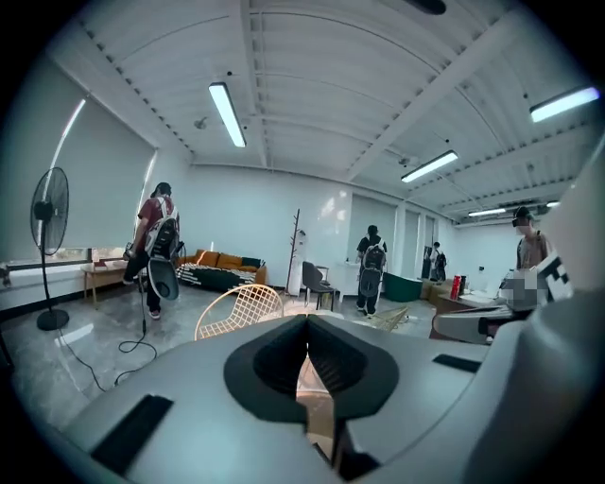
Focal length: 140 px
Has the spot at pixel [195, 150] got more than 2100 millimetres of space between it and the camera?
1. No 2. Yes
2
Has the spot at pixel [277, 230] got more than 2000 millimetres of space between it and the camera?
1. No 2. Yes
2
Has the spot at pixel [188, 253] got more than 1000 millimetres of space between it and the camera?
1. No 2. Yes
2
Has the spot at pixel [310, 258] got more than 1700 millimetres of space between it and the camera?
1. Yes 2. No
1
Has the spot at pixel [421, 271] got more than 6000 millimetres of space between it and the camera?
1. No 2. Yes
1
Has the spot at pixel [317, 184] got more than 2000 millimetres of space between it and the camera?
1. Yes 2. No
1
